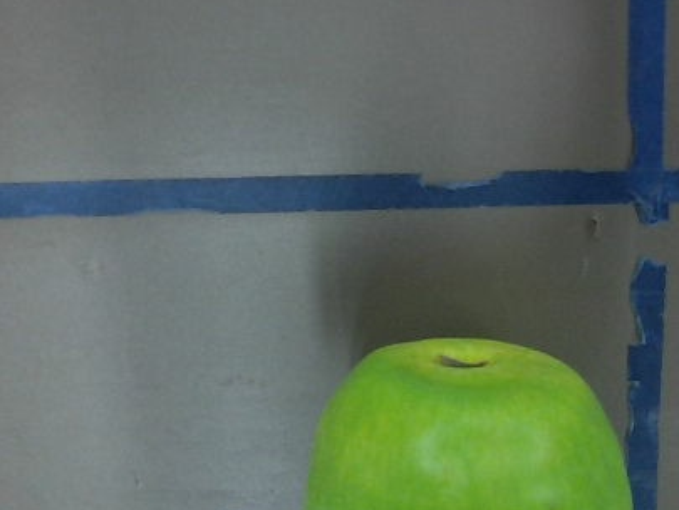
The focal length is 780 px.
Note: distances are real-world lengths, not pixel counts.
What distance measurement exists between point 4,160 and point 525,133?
0.14 m

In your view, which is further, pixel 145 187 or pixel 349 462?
pixel 145 187

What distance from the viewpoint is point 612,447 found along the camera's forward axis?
17.7 cm

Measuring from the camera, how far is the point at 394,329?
0.22 metres

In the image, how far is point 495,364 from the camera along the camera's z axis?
0.19 m

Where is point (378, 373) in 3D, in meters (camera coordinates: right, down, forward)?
(0.009, 0.028, 0.182)

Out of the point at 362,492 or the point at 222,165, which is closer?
the point at 362,492

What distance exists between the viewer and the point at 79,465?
0.787ft

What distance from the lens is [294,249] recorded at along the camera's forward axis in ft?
0.72

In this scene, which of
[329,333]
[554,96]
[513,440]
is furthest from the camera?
[329,333]

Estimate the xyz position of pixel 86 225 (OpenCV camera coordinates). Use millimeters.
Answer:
(-70, -8, 223)

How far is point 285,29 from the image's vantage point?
0.21 metres

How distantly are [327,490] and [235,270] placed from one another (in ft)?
0.23

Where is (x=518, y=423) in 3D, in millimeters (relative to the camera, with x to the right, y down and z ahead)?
(39, 36, 165)

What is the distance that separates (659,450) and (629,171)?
83 mm

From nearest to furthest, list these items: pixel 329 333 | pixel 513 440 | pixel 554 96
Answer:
pixel 513 440
pixel 554 96
pixel 329 333

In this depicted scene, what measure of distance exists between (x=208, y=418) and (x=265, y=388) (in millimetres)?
19

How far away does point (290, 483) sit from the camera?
0.769 feet

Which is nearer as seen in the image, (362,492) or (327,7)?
(362,492)

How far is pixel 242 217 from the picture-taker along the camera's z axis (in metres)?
0.22

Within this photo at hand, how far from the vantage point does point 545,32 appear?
0.654ft

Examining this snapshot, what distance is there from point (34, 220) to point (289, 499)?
0.354 ft
